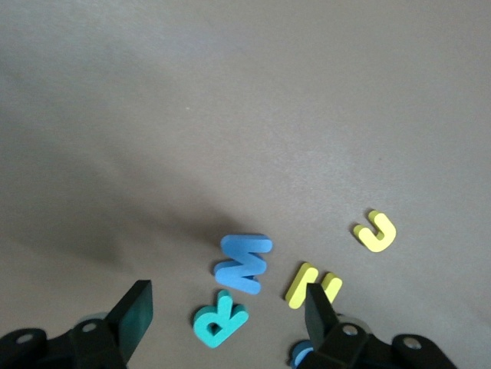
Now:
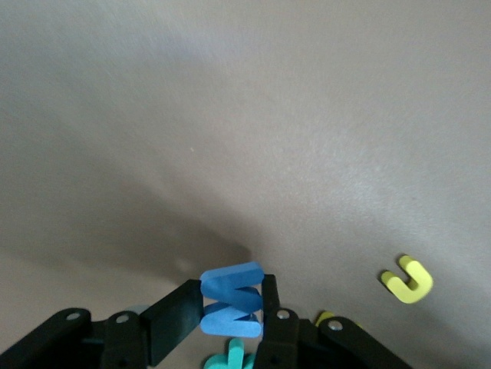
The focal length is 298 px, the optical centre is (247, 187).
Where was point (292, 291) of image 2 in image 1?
[276, 244]
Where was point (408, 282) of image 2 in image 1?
[376, 233]
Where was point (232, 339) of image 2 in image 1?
[221, 291]
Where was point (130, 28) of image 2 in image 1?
out of view
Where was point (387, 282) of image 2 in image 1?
[358, 234]
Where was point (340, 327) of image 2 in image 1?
on the gripper
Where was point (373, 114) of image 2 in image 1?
[345, 82]
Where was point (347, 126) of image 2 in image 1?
[323, 92]
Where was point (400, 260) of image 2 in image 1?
[369, 214]
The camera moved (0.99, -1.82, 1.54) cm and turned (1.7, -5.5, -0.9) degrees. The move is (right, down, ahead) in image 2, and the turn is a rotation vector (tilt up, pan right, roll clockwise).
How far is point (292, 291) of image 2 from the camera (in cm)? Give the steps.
Same point in image 1: (276, 244)
Lens distortion: small
With the camera's turn undone = (276, 244) rotated by (-1.7, 5.5, 0.9) degrees = (305, 255)
Disparity in y = 255 - 291 = -36 px
Pixels from centre = 255 - 187 = 68 px
Depth = (focal length * move down - pixels from centre * move ahead) / disparity = (298 * (-1.82) - 68 * 1.54) / (-36) = (-542.36 - 104.72) / (-36) = -647.08 / (-36) = 18.0 cm
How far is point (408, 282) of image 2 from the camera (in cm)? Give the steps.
Same point in image 1: (376, 233)
Lens distortion: small
With the camera's turn undone = (376, 233) rotated by (-1.7, 5.5, 0.9) degrees = (411, 247)
Disparity in y = 247 - 282 = -35 px
Pixels from centre = 247 - 187 = 60 px
Depth = (focal length * move down - pixels from centre * move ahead) / disparity = (298 * (-1.82) - 60 * 1.54) / (-35) = (-542.36 - 92.4) / (-35) = -634.76 / (-35) = 18.1 cm
